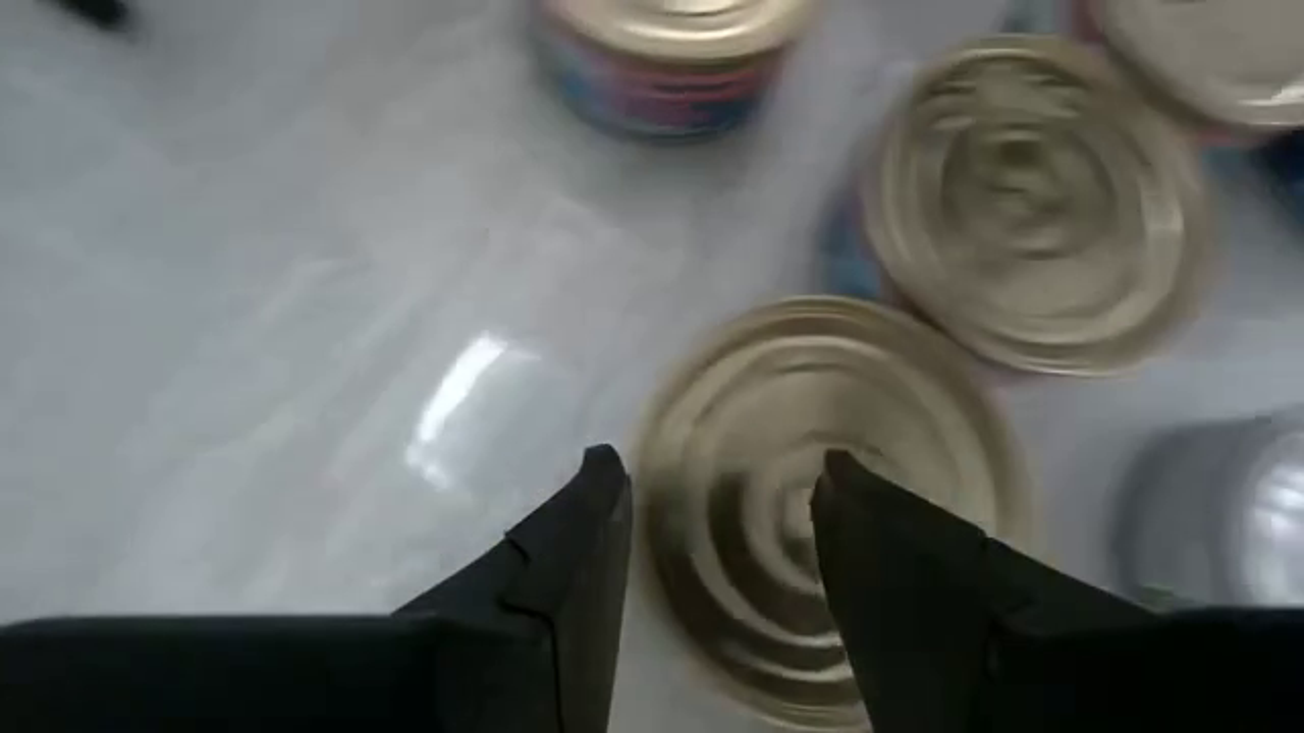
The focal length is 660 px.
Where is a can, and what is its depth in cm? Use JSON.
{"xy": [663, 64], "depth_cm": 16.0}
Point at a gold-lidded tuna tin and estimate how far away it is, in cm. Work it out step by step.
Position in the image: (822, 375)
Opposite edges: (689, 644), (951, 343)
Span in the image = √((951 − 689)² + (644 − 343)²) = 399 px
Physical span ≈ 8.4 cm
Depth = focal length × physical span ÷ span in the image = 660 × 8.4 ÷ 399 = 13.9 cm
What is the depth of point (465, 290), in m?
0.182
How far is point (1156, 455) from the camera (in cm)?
19.4
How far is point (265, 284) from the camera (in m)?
0.175
